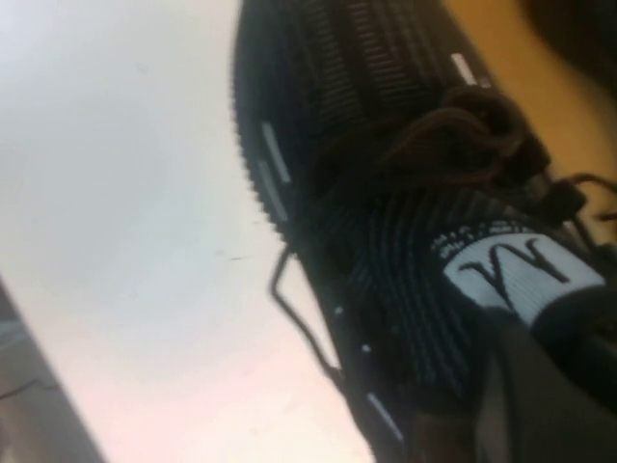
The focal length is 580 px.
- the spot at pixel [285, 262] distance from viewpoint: 38.2 centimeters
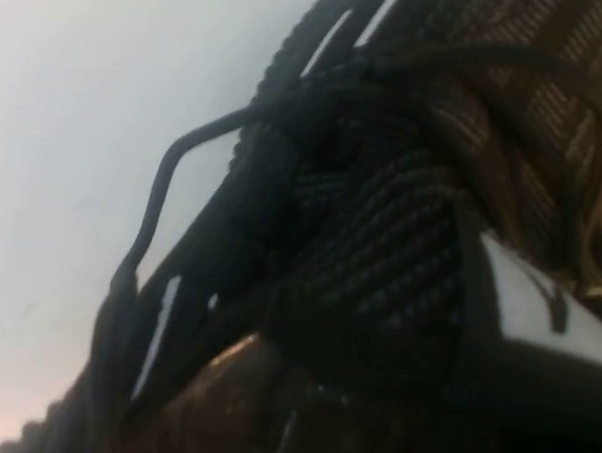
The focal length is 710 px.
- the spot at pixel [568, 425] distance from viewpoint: 8.7 centimeters
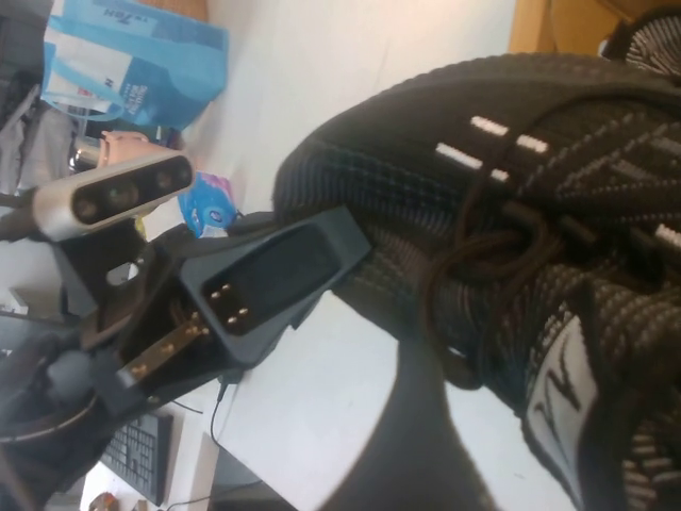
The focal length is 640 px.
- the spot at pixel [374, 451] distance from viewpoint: 7.8 centimeters
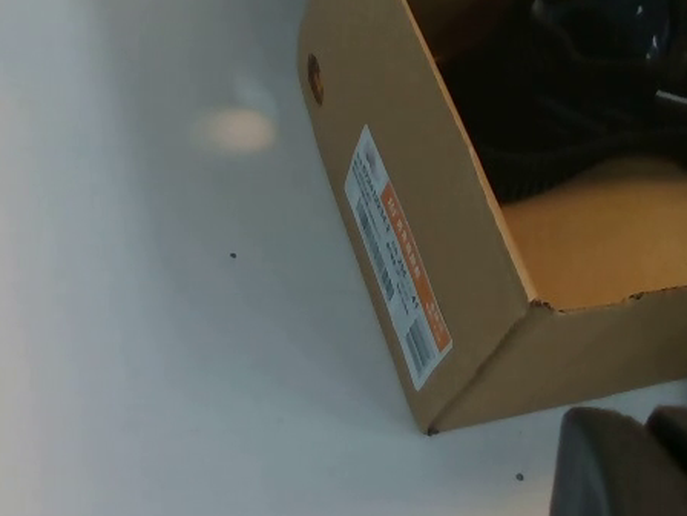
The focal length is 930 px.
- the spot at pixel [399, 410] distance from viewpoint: 40.7 centimeters
